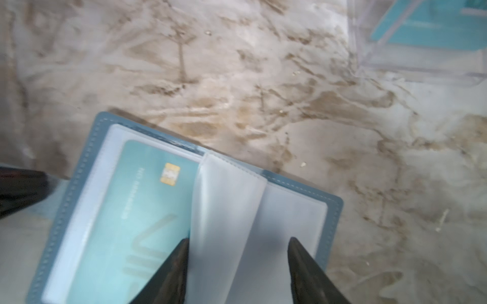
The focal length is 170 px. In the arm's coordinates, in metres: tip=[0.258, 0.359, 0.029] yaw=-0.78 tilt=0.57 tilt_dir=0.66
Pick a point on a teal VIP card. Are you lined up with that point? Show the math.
Teal VIP card: pixel (141, 225)
Going straight down, the gripper lands at: (237, 244)
Error right in the picture ≈ -0.053 m
Error up in the picture ≈ 0.012 m
Picture right, in the arm's axes = (cos(yaw), sin(yaw)) = (cos(-0.78), sin(-0.78)) = (0.711, -0.703)
Picture up, in the arm's axes = (-sin(yaw), cos(yaw)) = (0.703, 0.711)
Move = error right * picture right + error up * picture up = -0.053 * (0.711, -0.703) + 0.012 * (0.703, 0.711) = (-0.029, 0.046) m
New position = tip + move = (0.258, 0.359) + (-0.029, 0.046) = (0.229, 0.405) m
Length of the move = sqrt((-0.029)^2 + 0.046^2) = 0.054 m
Lined up (within 0.02 m)? 0.054 >= 0.02, so no
